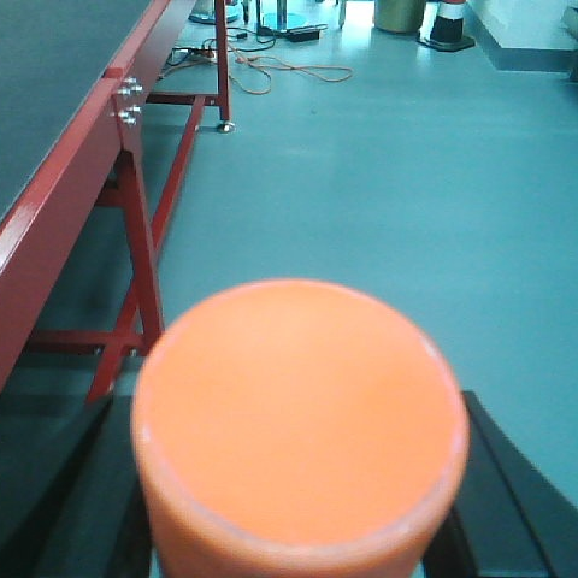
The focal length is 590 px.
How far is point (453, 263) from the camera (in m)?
1.871
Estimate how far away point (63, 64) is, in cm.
88.1
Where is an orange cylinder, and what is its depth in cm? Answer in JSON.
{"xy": [300, 416], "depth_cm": 8.6}
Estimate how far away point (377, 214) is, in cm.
209.4
